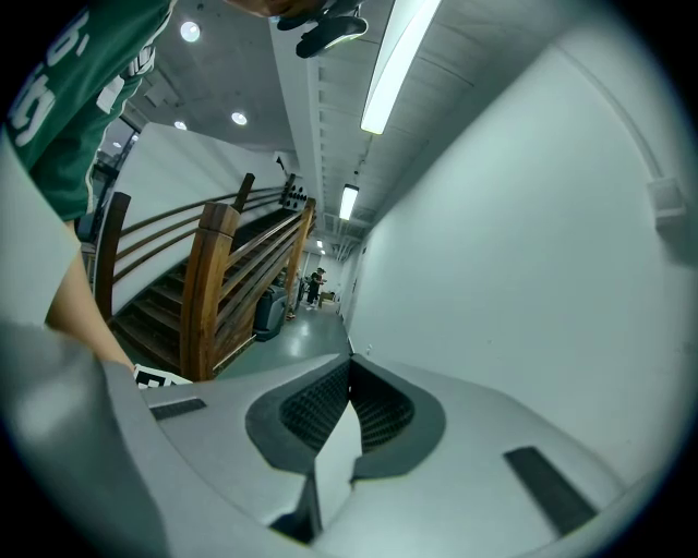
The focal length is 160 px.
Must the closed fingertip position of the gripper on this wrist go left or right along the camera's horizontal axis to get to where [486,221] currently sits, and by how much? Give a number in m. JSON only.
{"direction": "right", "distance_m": 0.566}

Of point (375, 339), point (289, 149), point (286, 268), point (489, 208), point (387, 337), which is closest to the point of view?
point (489, 208)

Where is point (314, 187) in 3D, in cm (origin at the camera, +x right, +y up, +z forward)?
(-57.9, 138.4, 237.6)

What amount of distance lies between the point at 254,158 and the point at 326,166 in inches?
70.96

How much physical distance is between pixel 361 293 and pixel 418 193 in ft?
5.780

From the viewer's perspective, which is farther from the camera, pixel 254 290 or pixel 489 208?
pixel 254 290

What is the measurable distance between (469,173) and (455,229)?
1.045ft

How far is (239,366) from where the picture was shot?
128.0cm

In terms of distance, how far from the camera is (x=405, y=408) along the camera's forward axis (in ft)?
0.191

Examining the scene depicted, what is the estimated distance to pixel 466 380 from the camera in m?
0.446

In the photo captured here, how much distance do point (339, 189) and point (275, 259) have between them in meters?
1.576

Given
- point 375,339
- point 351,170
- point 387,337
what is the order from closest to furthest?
point 387,337, point 375,339, point 351,170

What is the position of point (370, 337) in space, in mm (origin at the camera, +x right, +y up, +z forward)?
(202, -661, 1694)

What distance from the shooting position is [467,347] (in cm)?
52.0

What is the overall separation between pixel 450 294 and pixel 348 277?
131.90 inches

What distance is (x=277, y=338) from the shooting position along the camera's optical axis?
7.022ft

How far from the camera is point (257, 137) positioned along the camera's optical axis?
9.866 ft

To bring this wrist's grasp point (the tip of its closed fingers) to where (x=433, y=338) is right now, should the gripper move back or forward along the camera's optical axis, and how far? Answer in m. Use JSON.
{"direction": "forward", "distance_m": 0.627}

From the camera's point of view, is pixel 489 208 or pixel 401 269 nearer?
pixel 489 208

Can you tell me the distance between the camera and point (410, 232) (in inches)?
52.37

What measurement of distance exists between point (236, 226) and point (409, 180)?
1.705 meters

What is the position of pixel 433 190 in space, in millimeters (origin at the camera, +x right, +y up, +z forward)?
(598, 626, 1048)

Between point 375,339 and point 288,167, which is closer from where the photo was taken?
point 375,339

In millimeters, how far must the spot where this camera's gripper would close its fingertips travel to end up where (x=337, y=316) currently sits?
4164

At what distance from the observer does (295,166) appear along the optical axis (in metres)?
4.231

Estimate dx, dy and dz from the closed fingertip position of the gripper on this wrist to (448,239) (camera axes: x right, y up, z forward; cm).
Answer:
(53.1, 25.0, 69.4)

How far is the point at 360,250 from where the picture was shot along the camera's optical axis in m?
3.835
